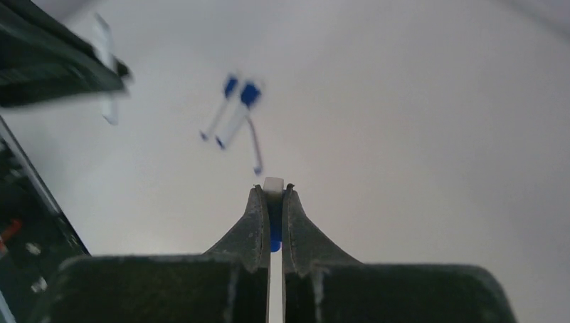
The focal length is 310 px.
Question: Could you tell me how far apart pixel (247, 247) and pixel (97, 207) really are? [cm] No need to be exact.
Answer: Estimated: 46cm.

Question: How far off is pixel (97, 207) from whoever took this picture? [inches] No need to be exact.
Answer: Looks like 18in.

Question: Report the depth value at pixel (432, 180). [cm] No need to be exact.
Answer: About 41cm from the camera.

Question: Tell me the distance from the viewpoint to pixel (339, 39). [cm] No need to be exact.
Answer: Estimated at 49cm.

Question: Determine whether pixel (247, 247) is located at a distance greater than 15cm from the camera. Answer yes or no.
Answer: no

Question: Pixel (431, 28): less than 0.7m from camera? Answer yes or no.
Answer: yes

